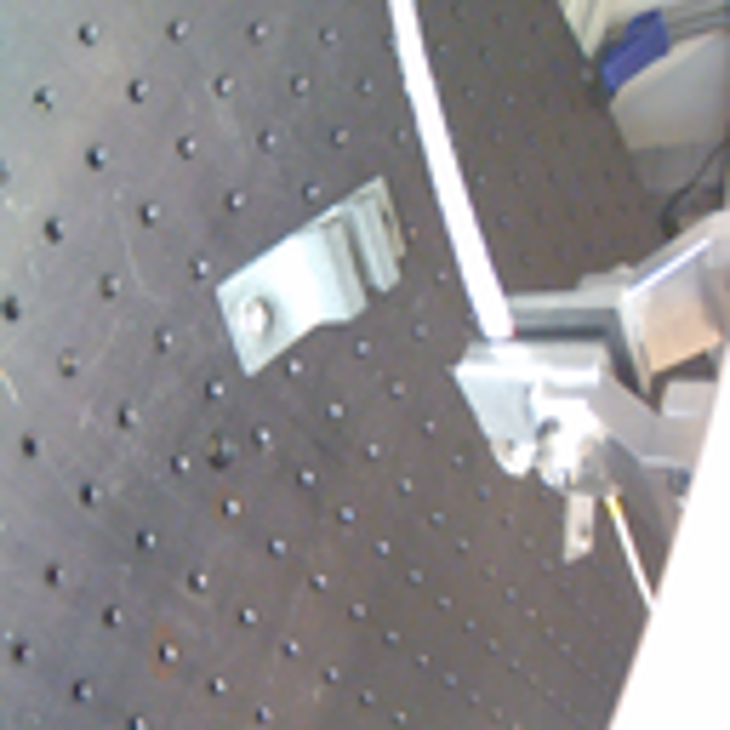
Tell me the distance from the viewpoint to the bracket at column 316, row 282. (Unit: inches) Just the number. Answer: 9.3
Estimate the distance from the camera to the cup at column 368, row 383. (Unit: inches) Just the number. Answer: not in this picture
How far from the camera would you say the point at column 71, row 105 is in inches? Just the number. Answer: 7.5
